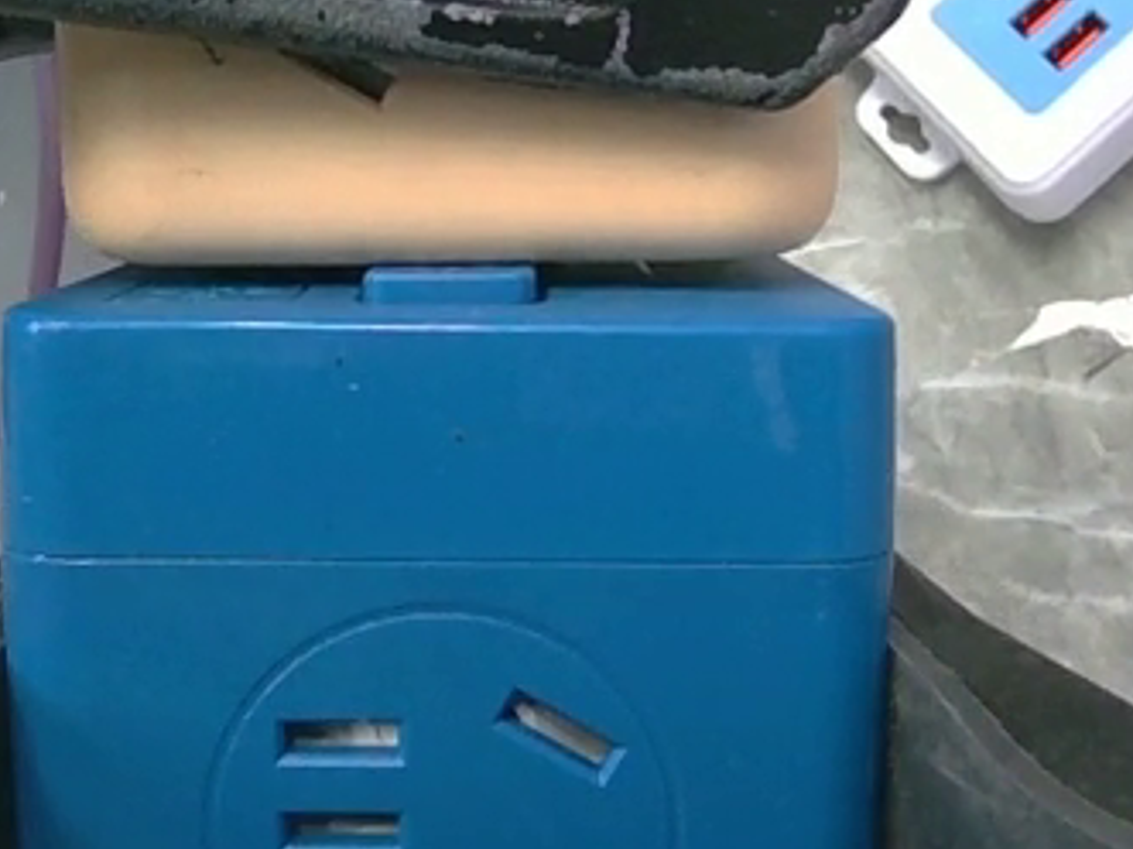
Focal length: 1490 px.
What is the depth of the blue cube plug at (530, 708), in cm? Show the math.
True size ≈ 5.8 cm
Opposite edges: (11, 708), (884, 708)
Size in pixels = 884 − 11 = 873 px
Distance from the camera = focal length × true size ÷ size in pixels = 1490 × 5.8 ÷ 873 = 9.9 cm
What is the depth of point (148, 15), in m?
0.091
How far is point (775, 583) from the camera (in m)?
0.097
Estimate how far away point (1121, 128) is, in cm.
30.1
